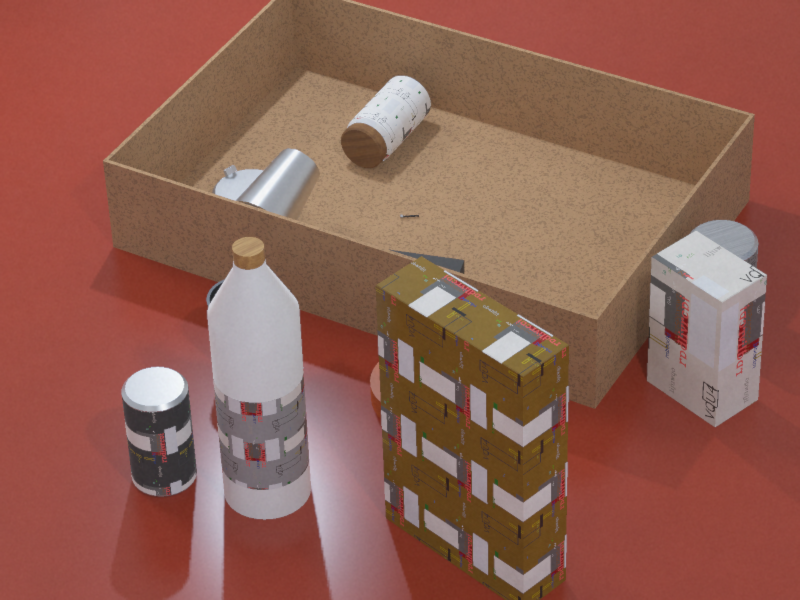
How wide does the jar at (x=385, y=122) measure in m?
0.06 metres

What's the biggest dimension of the jar at (x=385, y=122) in m?
0.13 metres

Please tell me how long the box at (x=706, y=328) is. Report lengths in m.
0.19 metres

Is the box at (x=706, y=328) more than 0.071 metres wide, edge to edge?
Yes

